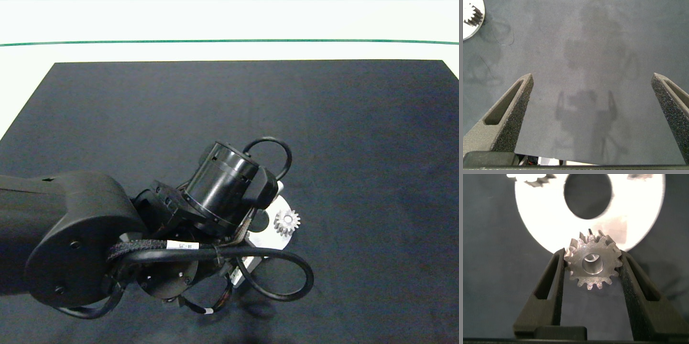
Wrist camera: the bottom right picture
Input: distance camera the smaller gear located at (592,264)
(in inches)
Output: 4.6
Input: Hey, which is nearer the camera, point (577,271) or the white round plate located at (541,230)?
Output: point (577,271)
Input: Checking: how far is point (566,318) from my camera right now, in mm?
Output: 191
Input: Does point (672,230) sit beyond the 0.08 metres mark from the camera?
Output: yes
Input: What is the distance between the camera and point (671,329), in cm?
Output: 6.3
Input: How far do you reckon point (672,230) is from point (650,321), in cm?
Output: 13.0
